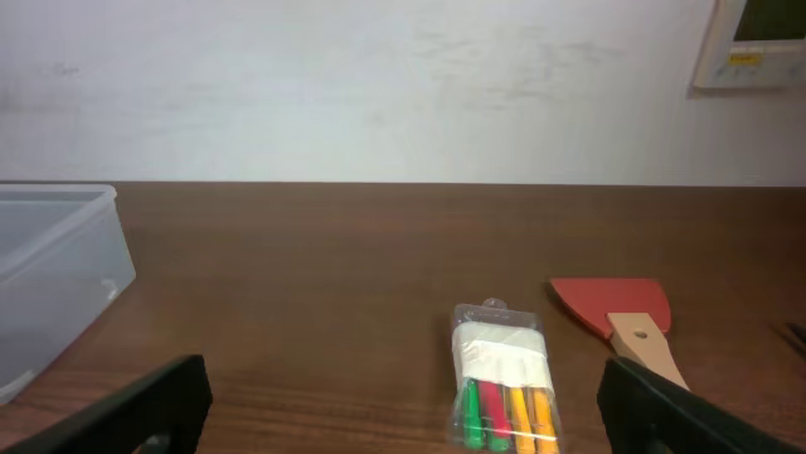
Distance from the end of the fingers to the orange spatula, please. Tell me briefly. -> About 320 millimeters.
Distance from the end of the fingers to the container at pixel (66, 260), please. Tell me briefly. -> About 350 millimeters.
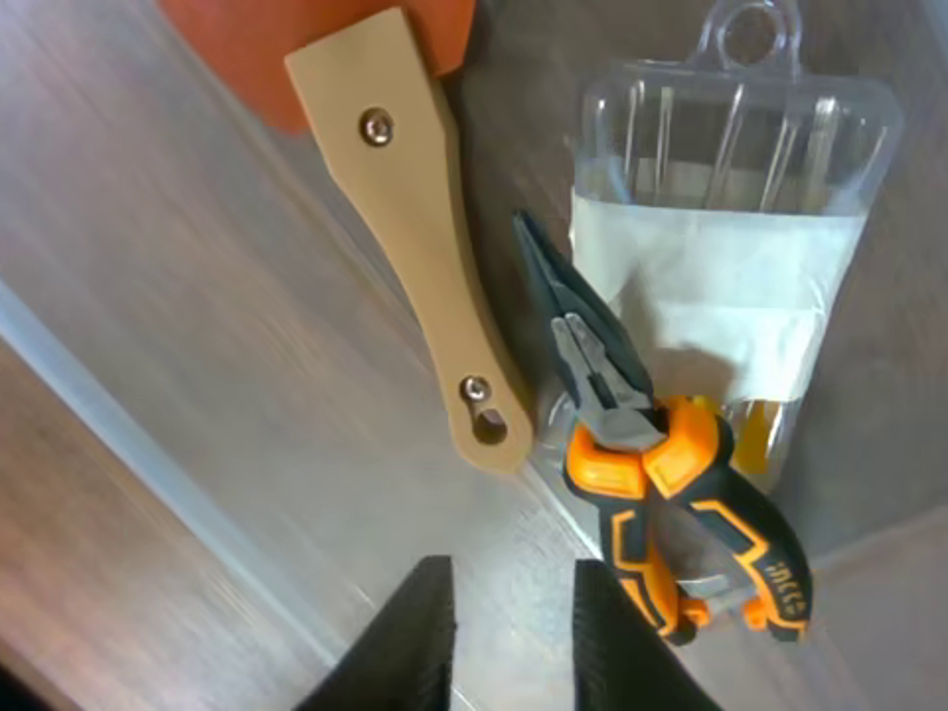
Distance from the end of the fingers to the orange spatula, please. Tell me briefly. -> About 136 millimeters.
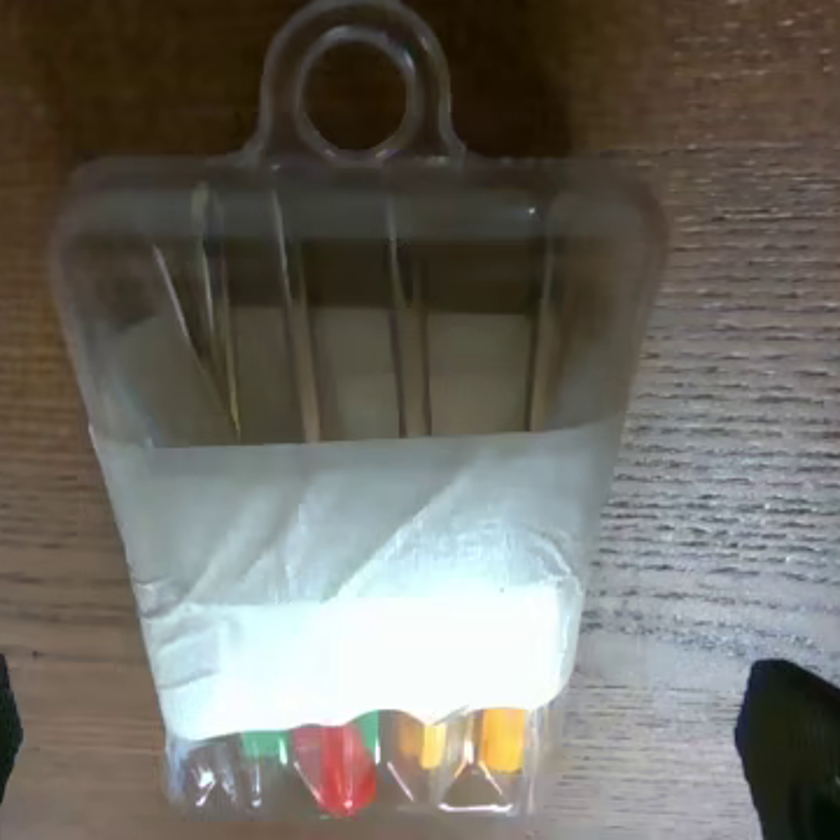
Distance from the end of the fingers to the container at pixel (353, 316), please. Tell me briefly. -> About 52 millimeters.
